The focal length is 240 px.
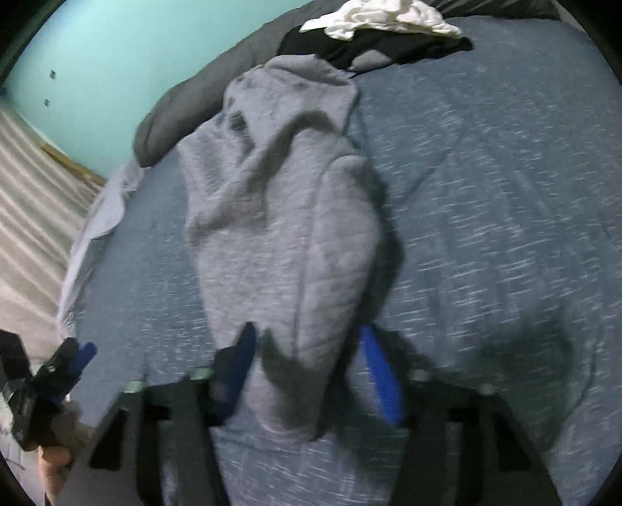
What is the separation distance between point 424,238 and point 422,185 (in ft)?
0.157

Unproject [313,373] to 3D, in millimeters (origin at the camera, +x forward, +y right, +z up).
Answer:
(121, 2, -58)

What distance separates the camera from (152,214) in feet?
1.631

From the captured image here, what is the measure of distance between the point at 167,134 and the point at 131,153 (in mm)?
541

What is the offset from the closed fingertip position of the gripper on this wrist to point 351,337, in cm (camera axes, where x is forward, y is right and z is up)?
(1.8, 2.6, -0.9)

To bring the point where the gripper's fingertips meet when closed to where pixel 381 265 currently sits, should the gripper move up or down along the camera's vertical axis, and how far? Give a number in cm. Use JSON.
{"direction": "up", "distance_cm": 3.7}

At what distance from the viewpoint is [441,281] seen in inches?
5.28

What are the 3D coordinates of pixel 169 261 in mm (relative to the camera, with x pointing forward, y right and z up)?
(324, -216, 8)

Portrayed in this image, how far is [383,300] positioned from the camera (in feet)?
0.494

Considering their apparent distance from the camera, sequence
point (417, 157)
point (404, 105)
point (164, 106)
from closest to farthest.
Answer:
point (417, 157) → point (404, 105) → point (164, 106)

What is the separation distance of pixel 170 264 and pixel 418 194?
0.336m

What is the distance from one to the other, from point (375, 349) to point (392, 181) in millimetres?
142

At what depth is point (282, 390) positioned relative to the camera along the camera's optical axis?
0.117m

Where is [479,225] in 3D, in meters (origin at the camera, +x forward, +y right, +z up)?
(0.130, 0.115, 0.028)

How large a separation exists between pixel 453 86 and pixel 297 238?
279mm

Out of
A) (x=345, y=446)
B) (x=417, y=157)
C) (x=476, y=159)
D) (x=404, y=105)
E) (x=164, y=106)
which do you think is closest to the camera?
(x=345, y=446)

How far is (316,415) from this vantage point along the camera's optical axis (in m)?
0.124

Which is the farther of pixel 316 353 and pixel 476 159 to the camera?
pixel 476 159

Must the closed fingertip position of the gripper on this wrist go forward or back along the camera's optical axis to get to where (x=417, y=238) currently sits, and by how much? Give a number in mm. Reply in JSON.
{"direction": "forward", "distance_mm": 23}

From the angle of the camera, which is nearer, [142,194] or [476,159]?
[476,159]

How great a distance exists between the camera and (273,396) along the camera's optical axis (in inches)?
4.58

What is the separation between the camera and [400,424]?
0.059 meters

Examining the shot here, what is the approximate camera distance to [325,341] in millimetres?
122

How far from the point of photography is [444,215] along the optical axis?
14.7 centimetres

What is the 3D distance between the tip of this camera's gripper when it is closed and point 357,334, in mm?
34

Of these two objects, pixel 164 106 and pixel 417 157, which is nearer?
pixel 417 157
